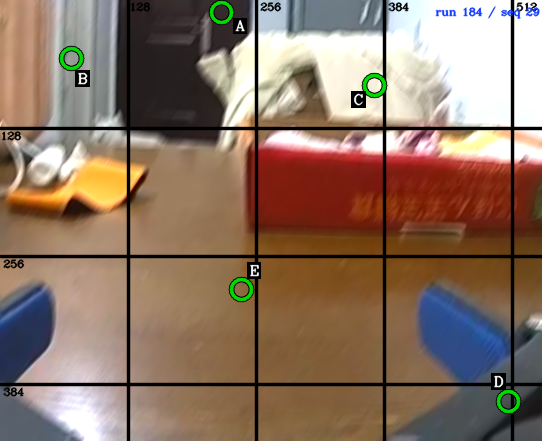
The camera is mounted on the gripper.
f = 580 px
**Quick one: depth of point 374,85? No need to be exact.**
Its depth is about 1321 millimetres.

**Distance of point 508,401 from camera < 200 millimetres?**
Yes.

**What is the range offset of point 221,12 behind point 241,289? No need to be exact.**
4299 millimetres more distance.

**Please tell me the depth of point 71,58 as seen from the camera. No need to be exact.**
Close to 3896 millimetres.

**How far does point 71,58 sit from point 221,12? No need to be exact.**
My estimate is 1423 millimetres.

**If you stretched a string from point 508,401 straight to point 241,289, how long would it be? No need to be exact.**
Around 294 millimetres.

